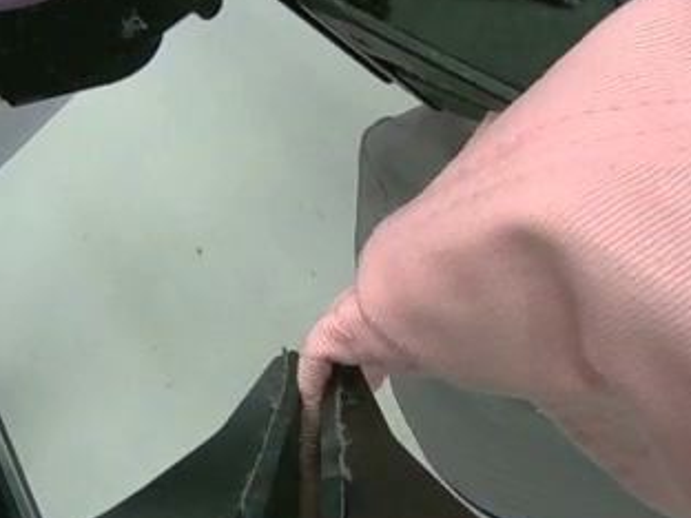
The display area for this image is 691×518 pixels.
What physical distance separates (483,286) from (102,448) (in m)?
0.567

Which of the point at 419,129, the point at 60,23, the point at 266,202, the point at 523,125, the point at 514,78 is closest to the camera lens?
the point at 523,125

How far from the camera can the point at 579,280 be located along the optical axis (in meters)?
0.107

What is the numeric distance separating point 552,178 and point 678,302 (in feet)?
0.071

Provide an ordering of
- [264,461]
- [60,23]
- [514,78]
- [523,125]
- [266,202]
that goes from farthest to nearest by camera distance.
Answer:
[266,202] → [60,23] → [514,78] → [523,125] → [264,461]

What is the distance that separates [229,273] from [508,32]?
1.587ft

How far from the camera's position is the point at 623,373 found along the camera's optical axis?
0.115 metres

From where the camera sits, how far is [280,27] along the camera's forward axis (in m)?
0.731

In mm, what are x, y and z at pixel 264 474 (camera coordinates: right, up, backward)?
(-9, -23, -93)

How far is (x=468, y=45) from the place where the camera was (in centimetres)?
18.4

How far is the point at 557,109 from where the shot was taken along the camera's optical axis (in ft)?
0.383

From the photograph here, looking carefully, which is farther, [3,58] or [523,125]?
[3,58]

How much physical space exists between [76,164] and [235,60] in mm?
174

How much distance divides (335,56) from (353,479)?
625mm

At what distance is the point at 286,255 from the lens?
628mm

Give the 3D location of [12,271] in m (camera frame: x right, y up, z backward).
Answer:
(-0.290, -0.011, -0.756)

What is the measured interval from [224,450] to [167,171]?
2.104ft

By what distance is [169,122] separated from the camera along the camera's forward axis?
0.744 meters

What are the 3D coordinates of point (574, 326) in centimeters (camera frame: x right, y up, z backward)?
(3.0, -0.9, -11.4)

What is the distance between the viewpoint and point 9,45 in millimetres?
277

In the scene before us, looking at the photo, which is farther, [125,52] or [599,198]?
[125,52]

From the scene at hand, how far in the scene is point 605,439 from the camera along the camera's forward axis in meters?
0.131

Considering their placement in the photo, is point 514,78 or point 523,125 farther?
point 514,78
